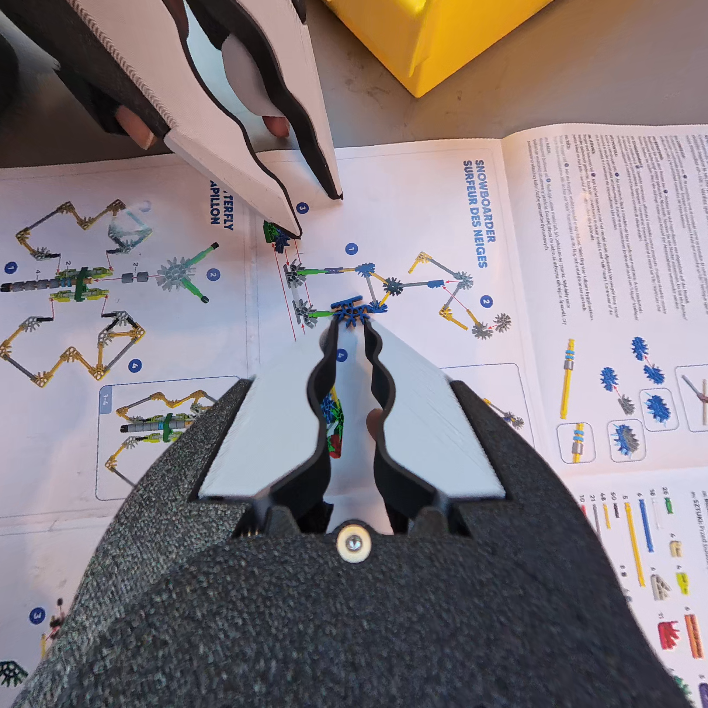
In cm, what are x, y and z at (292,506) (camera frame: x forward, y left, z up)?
(6.9, 1.4, -3.5)

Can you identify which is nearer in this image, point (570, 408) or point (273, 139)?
point (570, 408)

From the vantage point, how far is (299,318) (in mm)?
156

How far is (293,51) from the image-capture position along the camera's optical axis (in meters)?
0.12

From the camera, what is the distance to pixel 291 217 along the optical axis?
0.14 metres

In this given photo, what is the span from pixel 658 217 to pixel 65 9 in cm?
26.4

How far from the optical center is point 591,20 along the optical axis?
18.3 cm

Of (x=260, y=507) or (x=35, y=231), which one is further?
(x=35, y=231)

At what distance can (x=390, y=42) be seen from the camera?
5.55 inches

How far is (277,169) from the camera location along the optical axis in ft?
0.55

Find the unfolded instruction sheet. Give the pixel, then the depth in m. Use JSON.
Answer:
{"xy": [402, 214], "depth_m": 0.164}

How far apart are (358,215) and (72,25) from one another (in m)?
0.12

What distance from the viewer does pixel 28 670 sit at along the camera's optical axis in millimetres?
132

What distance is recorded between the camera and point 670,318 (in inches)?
6.19

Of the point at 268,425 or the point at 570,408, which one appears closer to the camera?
the point at 268,425

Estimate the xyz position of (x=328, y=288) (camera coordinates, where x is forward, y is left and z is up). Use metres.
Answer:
(0.158, 0.014, 0.035)

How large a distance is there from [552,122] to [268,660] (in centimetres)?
25.5

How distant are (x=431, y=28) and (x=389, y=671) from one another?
21.2 cm
